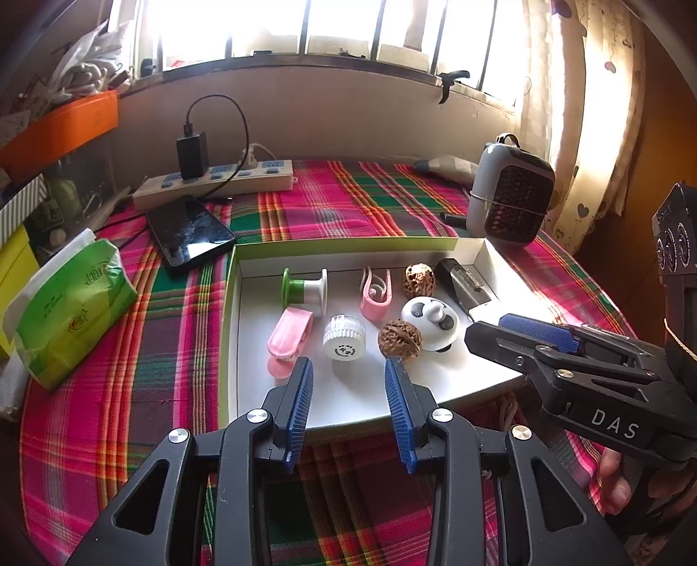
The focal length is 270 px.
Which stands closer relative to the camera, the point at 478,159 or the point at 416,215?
the point at 416,215

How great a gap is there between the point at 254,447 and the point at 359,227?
26.7cm

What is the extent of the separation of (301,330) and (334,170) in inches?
14.66

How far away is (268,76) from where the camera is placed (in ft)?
1.152

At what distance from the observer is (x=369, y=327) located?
0.199 metres

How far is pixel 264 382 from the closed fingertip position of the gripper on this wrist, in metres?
0.062

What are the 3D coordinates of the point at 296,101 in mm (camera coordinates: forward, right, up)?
(401, -98, 366)

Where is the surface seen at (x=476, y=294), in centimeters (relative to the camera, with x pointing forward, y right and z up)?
(20.9, 10.8, 0.1)

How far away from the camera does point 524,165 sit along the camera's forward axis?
23.6 centimetres

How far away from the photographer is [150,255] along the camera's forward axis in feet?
0.761

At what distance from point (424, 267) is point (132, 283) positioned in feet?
0.902

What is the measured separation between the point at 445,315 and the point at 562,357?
0.350 feet

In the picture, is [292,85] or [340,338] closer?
[340,338]

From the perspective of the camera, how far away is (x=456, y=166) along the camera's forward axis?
442 mm

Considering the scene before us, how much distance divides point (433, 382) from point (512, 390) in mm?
66

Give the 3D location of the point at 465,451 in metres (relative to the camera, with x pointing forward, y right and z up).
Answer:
(0.061, 0.033, -0.043)

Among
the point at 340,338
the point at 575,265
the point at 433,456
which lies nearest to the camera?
the point at 433,456

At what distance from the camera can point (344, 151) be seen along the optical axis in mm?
498

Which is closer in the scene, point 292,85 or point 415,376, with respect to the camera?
point 415,376

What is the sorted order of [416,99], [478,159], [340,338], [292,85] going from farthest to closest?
[478,159], [416,99], [292,85], [340,338]

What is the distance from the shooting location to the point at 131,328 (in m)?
0.168

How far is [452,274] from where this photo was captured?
0.744 feet

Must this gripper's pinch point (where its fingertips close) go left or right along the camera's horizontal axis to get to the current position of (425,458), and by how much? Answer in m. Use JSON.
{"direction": "right", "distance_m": 0.022}

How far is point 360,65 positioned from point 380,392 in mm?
548

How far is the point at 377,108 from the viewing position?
1.460 ft

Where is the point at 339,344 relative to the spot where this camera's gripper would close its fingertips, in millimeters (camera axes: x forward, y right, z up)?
(33, -5, 5)

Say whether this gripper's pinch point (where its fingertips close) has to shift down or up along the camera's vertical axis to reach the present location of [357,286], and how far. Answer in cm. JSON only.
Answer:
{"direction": "up", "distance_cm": 4.3}
